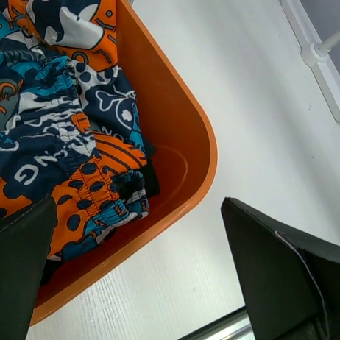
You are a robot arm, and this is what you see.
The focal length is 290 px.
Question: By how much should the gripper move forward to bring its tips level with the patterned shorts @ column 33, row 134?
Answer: About 6.9 cm.

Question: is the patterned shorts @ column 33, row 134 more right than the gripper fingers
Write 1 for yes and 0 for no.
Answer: 0

